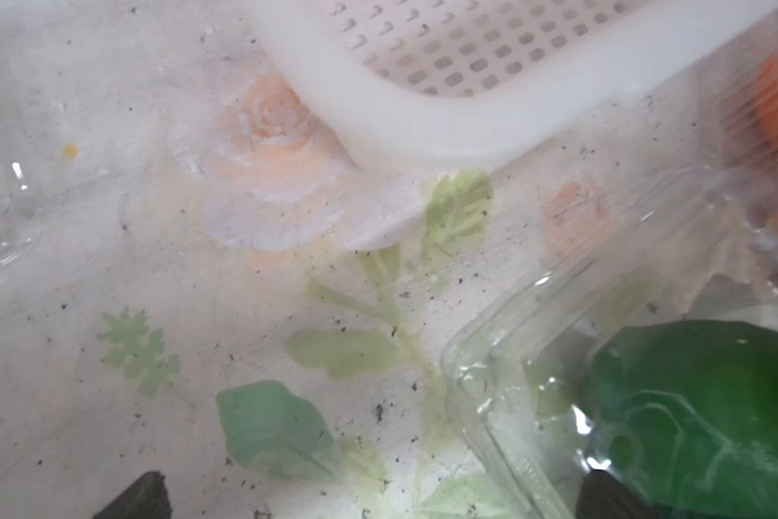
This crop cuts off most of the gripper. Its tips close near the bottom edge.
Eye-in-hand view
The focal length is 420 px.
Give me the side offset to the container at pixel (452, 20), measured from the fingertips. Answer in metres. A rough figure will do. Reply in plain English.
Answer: Something like 0.04 m to the right.
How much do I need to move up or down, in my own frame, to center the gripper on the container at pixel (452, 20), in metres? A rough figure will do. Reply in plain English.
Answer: 0.09 m up in the wrist view.
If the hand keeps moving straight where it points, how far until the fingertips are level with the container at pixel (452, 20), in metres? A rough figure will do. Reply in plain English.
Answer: Roughly 0.17 m.
